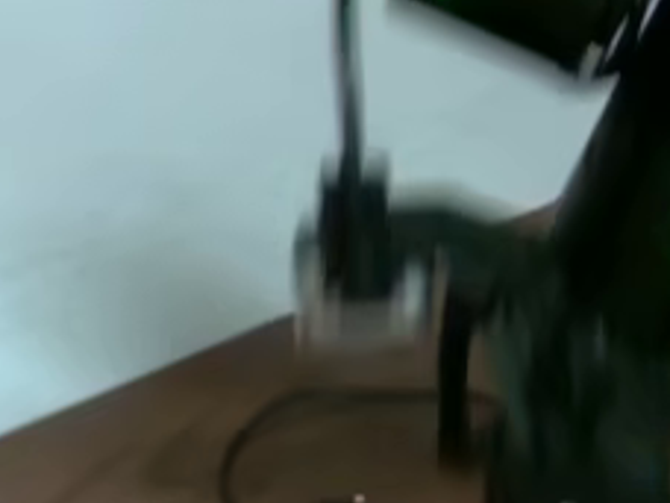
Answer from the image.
1. In this picture, how far from the camera is the spot at pixel (x=448, y=389)? Answer in inches.
14.5
2. In this picture, how far from the camera is the spot at pixel (x=110, y=248)? Answer in inches.
27.9
3. In this picture, how far from the camera is the spot at pixel (x=42, y=186)? Answer in inches.
25.7
4. In this picture, how far from the camera is the spot at pixel (x=265, y=116)? Answer in inches.
29.3
